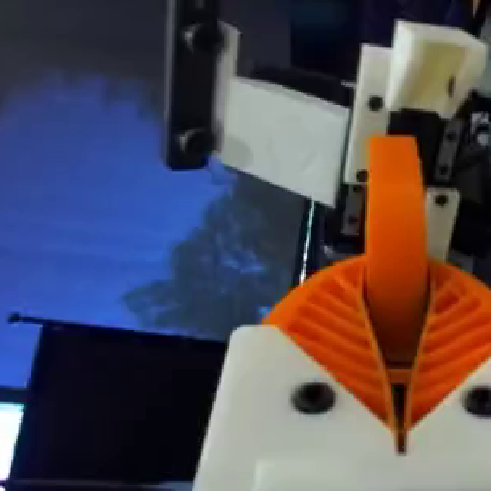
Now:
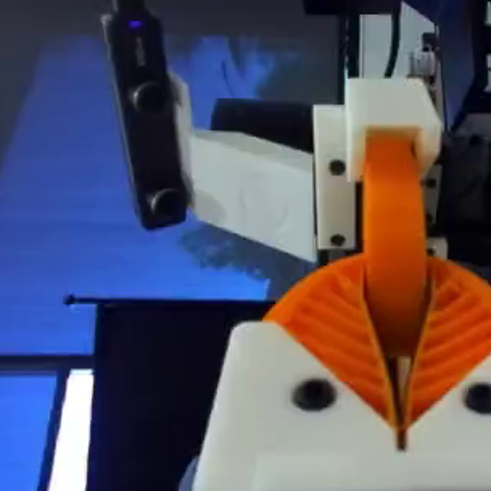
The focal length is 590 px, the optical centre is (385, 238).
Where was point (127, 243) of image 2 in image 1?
[76, 273]
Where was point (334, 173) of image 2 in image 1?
[372, 109]
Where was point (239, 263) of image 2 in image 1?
[192, 306]
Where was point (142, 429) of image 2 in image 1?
[70, 460]
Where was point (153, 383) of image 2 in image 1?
[90, 413]
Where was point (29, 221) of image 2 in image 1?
out of view
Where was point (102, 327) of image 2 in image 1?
[43, 349]
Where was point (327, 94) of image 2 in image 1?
hidden
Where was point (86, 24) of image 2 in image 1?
[71, 57]
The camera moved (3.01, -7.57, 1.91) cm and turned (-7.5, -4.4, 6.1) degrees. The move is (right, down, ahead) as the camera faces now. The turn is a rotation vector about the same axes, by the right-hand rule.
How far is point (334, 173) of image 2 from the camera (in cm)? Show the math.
Same point in image 1: (372, 109)
Lens distortion: small
Without the rotation = (372, 109) rotated by (7.5, 4.4, -6.1) degrees = (399, 25)
Shift in y = 25 - 173 = -148 px
Pixels from centre = 25 - 238 = -213 px
Depth = (focal length · move down - pixels from centre · move ahead) / shift = (590 · (-7.57) - (-213) · 1.91) / (-148) = (-4466.3 - (-406.83)) / (-148) = -4059.47 / (-148) = 27.4 cm
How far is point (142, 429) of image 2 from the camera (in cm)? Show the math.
Same point in image 1: (70, 460)
Lens distortion: small
Without the rotation = (70, 460) rotated by (7.5, 4.4, -6.1) degrees = (157, 397)
Shift in y = 397 - 429 = -32 px
Pixels from centre = 397 - 238 = 159 px
Depth = (focal length · move down - pixels from centre · move ahead) / shift = (590 · (-7.57) - 159 · 1.91) / (-32) = (-4466.3 - 303.69) / (-32) = -4769.99 / (-32) = 149.1 cm
